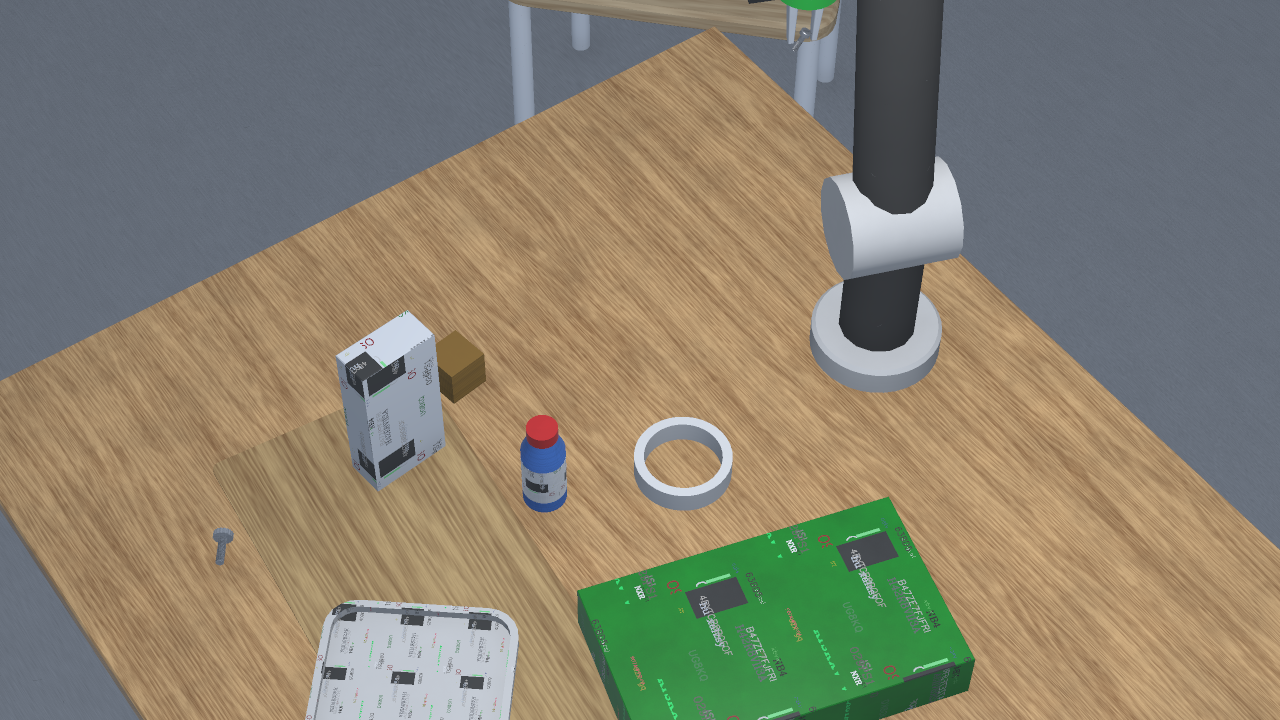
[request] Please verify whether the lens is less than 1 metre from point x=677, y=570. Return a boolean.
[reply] false
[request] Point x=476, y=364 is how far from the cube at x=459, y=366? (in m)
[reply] 0.02 metres
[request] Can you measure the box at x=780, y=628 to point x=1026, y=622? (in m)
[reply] 0.24 metres
